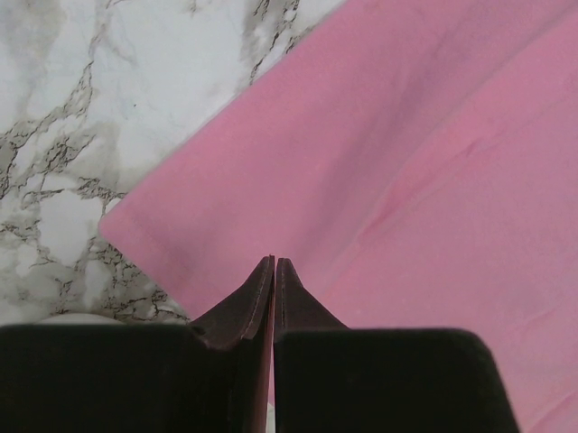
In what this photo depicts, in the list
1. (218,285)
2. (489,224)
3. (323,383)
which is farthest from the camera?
(218,285)

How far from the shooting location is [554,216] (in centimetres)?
21.2

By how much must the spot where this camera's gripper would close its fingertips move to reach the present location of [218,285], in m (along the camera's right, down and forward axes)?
(-0.044, 0.026, 0.093)

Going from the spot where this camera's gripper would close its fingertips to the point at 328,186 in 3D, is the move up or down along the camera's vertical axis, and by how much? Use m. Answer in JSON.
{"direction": "up", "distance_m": 0.040}

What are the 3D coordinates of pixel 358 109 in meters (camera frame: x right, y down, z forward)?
(0.038, -0.063, 0.200)

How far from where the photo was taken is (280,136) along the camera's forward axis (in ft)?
0.681

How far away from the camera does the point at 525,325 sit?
236 millimetres

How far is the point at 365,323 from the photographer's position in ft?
0.799

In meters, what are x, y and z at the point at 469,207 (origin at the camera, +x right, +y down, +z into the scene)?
(0.108, -0.008, 0.213)

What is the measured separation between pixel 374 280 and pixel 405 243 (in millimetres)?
32

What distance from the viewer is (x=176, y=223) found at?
0.753 ft

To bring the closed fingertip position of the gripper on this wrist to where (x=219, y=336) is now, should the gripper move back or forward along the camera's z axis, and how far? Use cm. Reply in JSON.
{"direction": "back", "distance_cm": 7.7}

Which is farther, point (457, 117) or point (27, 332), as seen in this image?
point (457, 117)

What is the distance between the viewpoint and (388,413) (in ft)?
0.096

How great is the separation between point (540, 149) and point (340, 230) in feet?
0.404

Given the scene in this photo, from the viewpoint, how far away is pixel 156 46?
0.196m

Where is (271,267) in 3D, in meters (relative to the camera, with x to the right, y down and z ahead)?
(-0.007, 0.017, 0.130)

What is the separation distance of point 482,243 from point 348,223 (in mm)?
85

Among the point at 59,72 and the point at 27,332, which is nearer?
the point at 27,332

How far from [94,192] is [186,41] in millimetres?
111

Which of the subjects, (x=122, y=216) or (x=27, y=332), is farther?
(x=122, y=216)

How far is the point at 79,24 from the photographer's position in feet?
0.640

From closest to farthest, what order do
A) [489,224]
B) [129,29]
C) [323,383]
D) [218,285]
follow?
[323,383] < [129,29] < [489,224] < [218,285]

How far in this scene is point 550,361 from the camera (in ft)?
0.802

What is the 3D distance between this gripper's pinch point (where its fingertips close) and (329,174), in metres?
0.084

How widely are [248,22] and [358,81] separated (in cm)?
6.8

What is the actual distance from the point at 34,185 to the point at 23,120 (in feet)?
0.133
